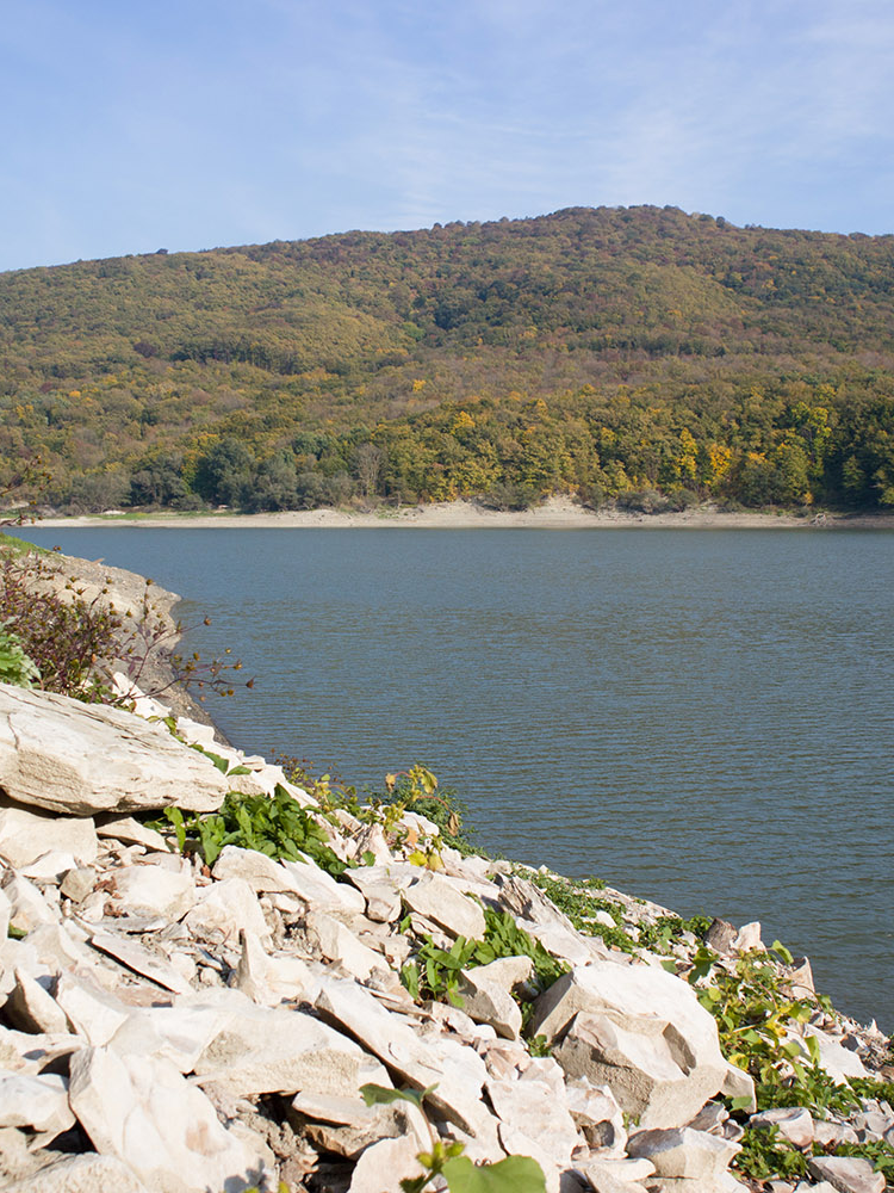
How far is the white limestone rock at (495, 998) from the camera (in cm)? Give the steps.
Opposite edges: (510, 956), (510, 1039)
True size: about 33.4 cm
Apparent size = 1039 - 956 = 83 px
Focal length: about 1000 px
Distance from the camera = focal length * true size / apparent size = 1000 * 33.4 / 83 = 402.4 cm
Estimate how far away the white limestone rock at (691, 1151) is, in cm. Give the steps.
Opposite edges: (628, 1143), (741, 1148)
True size: about 39.1 cm
Apparent size = sqrt((741 - 628)^2 + (1148 - 1143)^2) = 113 px
Distance from the camera = focal length * true size / apparent size = 1000 * 39.1 / 113 = 346.0 cm
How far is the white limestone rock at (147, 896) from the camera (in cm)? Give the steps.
Opposite edges: (111, 885), (195, 901)
True size: about 35.0 cm
Apparent size = sqrt((195 - 111)^2 + (901 - 885)^2) = 86 px
Distance from the camera = focal length * true size / apparent size = 1000 * 35.0 / 86 = 407.0 cm
